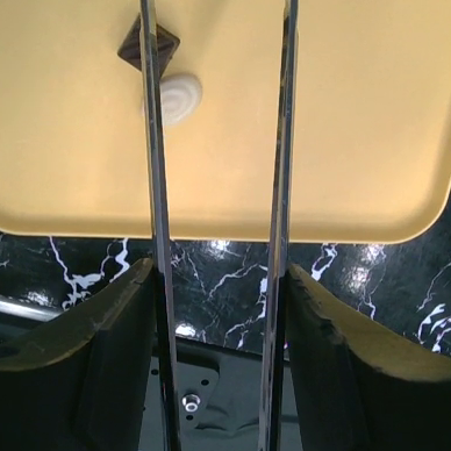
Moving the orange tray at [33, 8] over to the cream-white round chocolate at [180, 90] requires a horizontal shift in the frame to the right.
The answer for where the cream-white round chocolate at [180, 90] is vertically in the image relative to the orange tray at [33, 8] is down.
